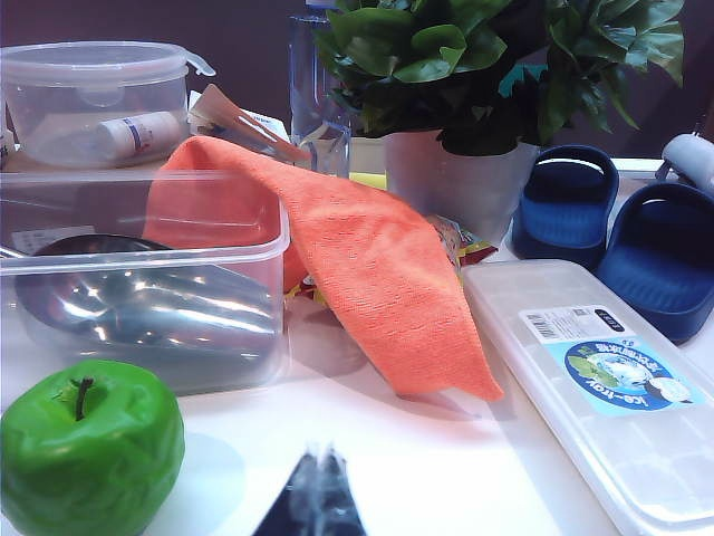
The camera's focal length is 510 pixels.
With respect to the gripper tips, the lateral displacement of the small white bottle near x=133, y=134 is 7 inches to the left.
The sideways correction needed to align the end effector with the smaller lidded container near x=88, y=106 is 8 inches to the left.
Right now, the orange cloth near x=368, y=268 is 9 inches from the gripper tips.
Seen from the camera, the small white bottle near x=133, y=134 lies at a depth of 17 inches.
